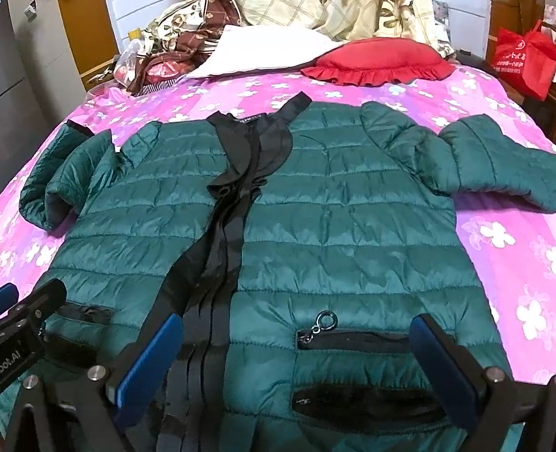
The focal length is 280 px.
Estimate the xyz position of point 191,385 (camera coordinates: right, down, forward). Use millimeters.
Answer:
(-57, 102, 149)

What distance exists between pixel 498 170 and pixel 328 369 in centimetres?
25.3

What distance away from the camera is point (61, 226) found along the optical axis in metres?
0.339

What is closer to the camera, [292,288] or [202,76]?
[292,288]

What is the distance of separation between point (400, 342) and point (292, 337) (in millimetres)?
72

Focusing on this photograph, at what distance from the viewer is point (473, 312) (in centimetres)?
15.3

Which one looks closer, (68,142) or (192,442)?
(192,442)

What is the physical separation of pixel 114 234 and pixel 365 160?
290 mm

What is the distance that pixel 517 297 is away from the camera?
17.5 centimetres

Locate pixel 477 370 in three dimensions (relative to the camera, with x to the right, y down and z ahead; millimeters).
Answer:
(61, 44, 59)

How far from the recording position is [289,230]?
0.766ft

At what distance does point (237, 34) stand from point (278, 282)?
0.862 m

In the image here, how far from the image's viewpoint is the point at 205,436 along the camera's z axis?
12.5cm

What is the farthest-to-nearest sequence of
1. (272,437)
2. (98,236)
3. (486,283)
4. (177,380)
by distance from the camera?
(98,236) → (486,283) → (177,380) → (272,437)

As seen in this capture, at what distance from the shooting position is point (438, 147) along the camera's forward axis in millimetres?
246

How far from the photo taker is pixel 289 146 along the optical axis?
33.4 cm

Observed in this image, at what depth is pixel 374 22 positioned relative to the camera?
0.737m

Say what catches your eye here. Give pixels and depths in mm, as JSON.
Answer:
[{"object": "black zipper placket", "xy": [226, 243], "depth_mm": 230}]
